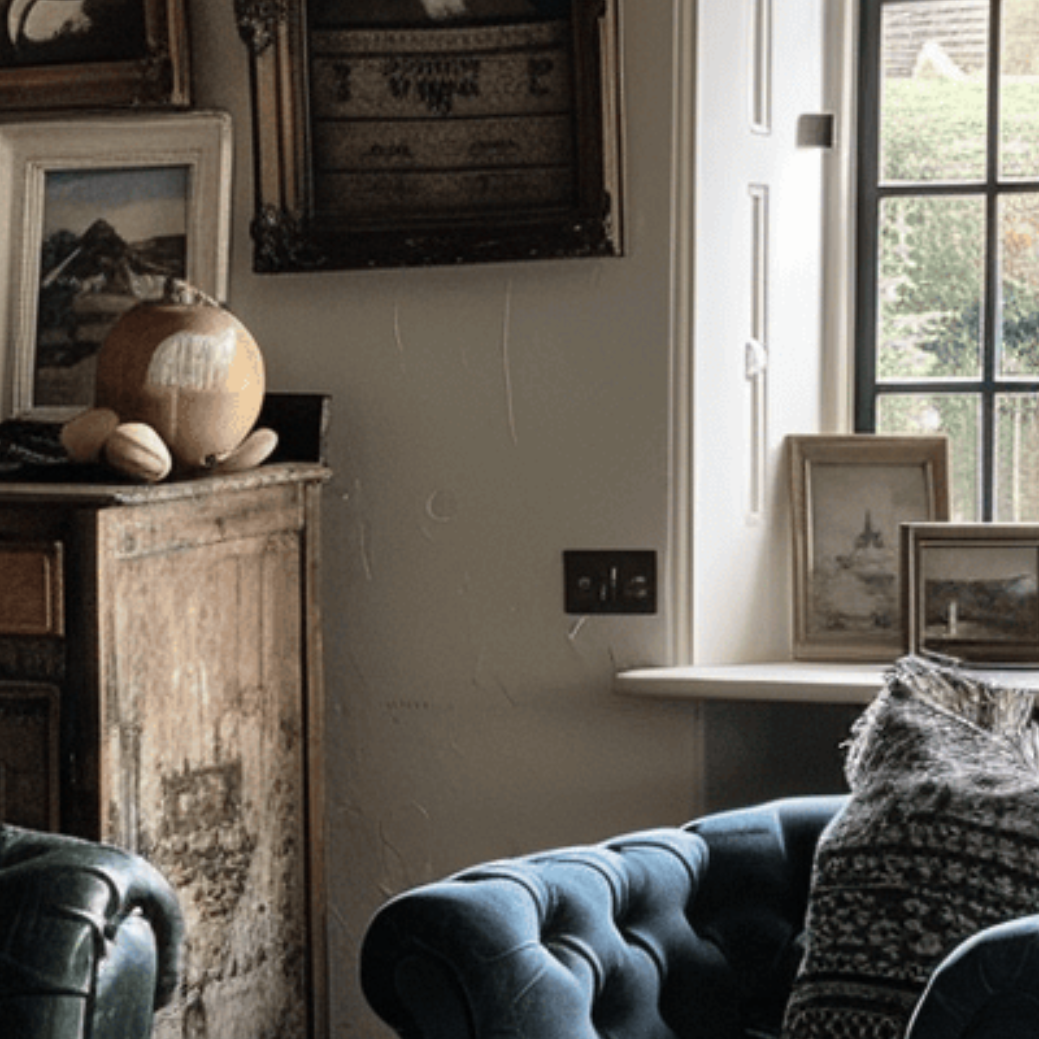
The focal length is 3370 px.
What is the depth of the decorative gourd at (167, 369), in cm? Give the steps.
Opposite edges: (60, 437), (276, 439)
True size ≈ 27.0 cm
Size in pixels = √((276 - 60)² + (439 - 437)²) = 216 px
Distance = focal length × true size / size in pixels = 3370 × 27.0 / 216 = 421.2 cm
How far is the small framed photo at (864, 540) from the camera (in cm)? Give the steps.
Opposite edges: (868, 434), (868, 661)
True size ≈ 31.2 cm
Size in pixels = 661 - 434 = 227 px
Distance = focal length × true size / size in pixels = 3370 × 31.2 / 227 = 463.2 cm
